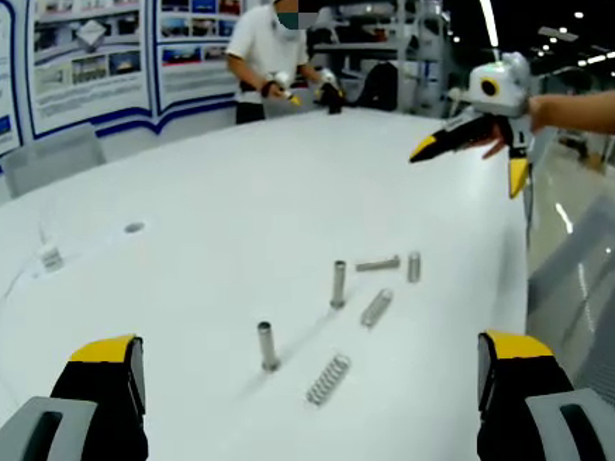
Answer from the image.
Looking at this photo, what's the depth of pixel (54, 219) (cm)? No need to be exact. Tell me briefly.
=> The camera sees pixel (54, 219) at a depth of 49 cm.
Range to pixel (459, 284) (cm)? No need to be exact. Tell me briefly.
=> The camera sees pixel (459, 284) at a depth of 35 cm.
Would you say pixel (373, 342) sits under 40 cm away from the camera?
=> Yes
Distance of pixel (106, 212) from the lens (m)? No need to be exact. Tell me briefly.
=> From the lens, pixel (106, 212) is about 0.53 m away.
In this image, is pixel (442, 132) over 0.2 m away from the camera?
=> Yes
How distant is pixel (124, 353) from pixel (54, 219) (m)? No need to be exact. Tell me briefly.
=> The real-world distance between pixel (54, 219) and pixel (124, 353) is approximately 0.66 m.
